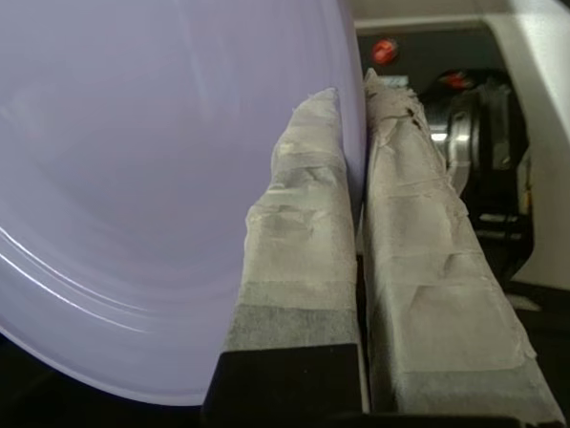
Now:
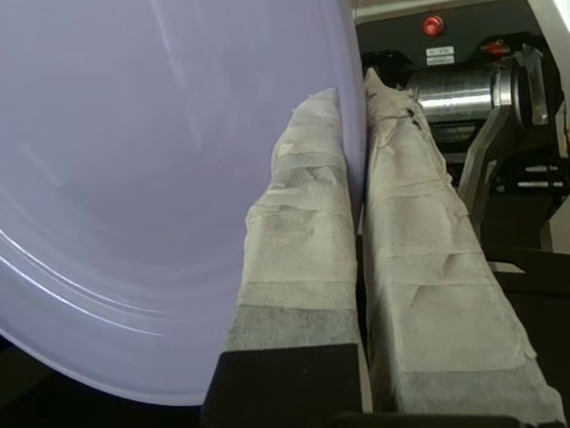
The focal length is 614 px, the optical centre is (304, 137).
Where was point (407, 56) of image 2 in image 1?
hidden
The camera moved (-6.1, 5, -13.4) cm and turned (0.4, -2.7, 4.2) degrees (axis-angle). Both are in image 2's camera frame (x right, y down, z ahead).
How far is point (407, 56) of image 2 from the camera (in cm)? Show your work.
Match in image 1: hidden, so can't triangulate
Depth ≈ 88.9 cm
